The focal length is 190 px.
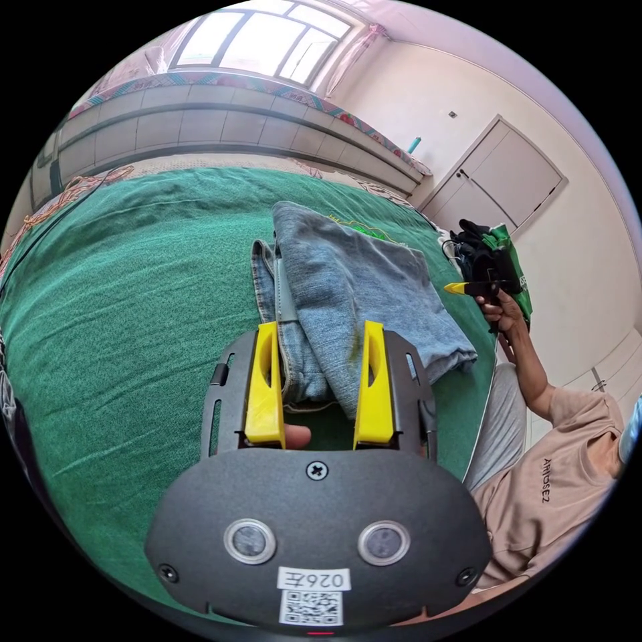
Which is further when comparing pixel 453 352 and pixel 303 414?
pixel 453 352

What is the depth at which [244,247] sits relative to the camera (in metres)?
0.241

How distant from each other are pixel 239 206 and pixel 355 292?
28.1 centimetres

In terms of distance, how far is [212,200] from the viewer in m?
0.267

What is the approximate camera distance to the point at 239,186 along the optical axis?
12.08 inches

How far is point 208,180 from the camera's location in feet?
0.901

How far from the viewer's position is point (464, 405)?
28.1 cm

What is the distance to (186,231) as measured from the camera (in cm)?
22.2

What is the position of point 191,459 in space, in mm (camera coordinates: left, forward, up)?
(110, 110, -110)

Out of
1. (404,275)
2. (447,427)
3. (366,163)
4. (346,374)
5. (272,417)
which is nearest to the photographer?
(272,417)

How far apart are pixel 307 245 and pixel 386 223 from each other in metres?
0.495

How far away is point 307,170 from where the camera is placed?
0.545 m

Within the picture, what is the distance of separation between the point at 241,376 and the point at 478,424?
44.0 centimetres

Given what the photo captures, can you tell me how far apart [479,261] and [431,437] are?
32.25 inches

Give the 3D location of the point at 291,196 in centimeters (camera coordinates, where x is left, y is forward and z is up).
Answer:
(7.0, 36.4, 29.6)

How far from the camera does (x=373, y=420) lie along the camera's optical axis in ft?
0.219

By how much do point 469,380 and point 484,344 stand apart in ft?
0.769

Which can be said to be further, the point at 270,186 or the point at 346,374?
the point at 270,186

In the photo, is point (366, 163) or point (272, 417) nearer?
point (272, 417)

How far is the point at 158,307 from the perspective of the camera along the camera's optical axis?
155mm

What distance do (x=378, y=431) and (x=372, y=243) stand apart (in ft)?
1.004

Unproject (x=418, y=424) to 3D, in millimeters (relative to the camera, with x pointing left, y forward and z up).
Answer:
(-39, 65, -40)

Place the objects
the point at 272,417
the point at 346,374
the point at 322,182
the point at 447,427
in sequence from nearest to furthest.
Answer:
the point at 272,417 → the point at 346,374 → the point at 447,427 → the point at 322,182
